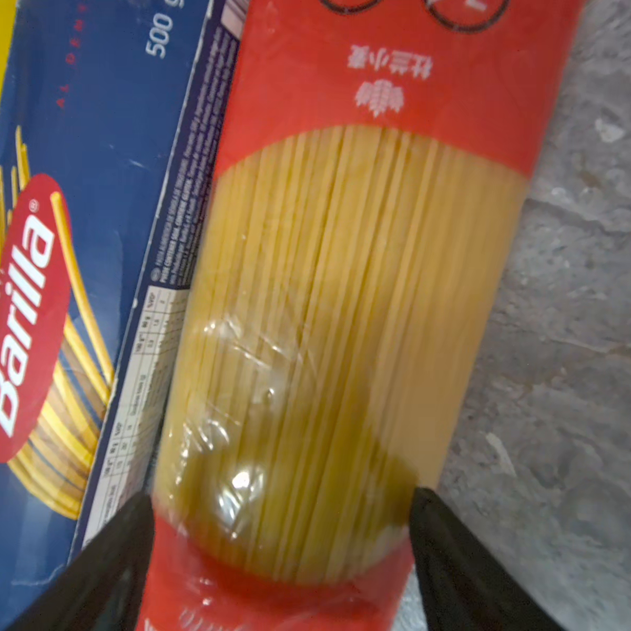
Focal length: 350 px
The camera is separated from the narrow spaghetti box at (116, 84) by 0.09 meters.
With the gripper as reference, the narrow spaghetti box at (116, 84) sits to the left.
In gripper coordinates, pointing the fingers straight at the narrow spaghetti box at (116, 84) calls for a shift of 0.04 meters left and 0.10 meters up.
